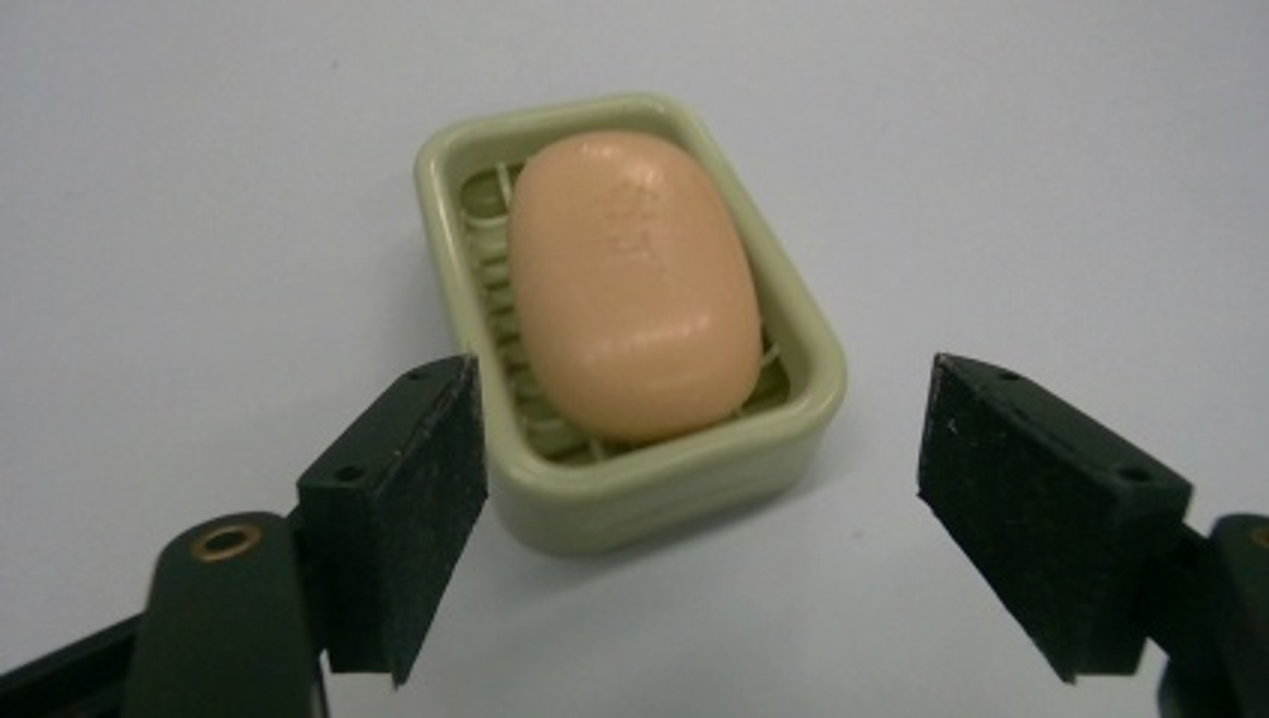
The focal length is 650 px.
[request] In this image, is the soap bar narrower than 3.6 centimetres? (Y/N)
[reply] N.
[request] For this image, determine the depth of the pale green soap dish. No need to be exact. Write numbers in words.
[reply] Thirteen centimetres.
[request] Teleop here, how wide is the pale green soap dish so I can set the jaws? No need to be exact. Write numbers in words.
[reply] Eight centimetres.
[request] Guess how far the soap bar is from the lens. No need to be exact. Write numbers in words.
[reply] Fourteen centimetres.
